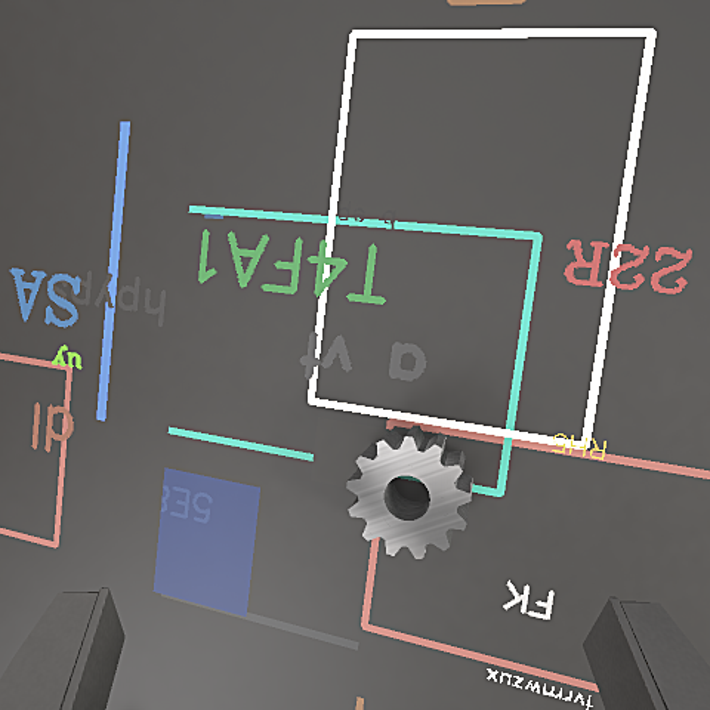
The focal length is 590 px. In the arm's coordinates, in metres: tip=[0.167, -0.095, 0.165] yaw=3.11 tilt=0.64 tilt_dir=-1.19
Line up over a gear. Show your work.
Gear: pixel (401, 511)
Going straight down, the gripper lands at: (410, 495)
Error right in the image ~ -0.001 m
Error up in the image ~ -0.001 m
Image right, in the arm's axes = (cos(yaw), sin(yaw)) = (cos(3.11), sin(3.11)) = (-1.000, 0.032)
Image up, in the arm's axes = (-sin(yaw), cos(yaw)) = (-0.032, -1.000)
Move = error right * image right + error up * image up = -0.001 * (-1.000, 0.032) + (-0.001) * (-0.032, -1.000) = (0.001, 0.001) m
New position = tip + move = (0.167, -0.095) + (0.001, 0.001) = (0.168, -0.094) m
Length of the move = sqrt(0.001**2 + 0.001**2) = 0.001 m
Already lined up (within 0.02 m)? 0.001 < 0.02, so yes
